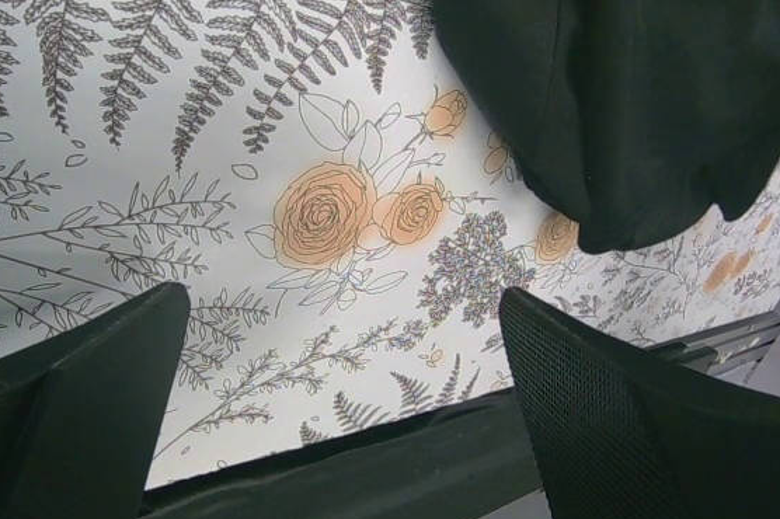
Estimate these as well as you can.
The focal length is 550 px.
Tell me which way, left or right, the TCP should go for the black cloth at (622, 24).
right

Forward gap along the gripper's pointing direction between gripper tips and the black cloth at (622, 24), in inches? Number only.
3.0

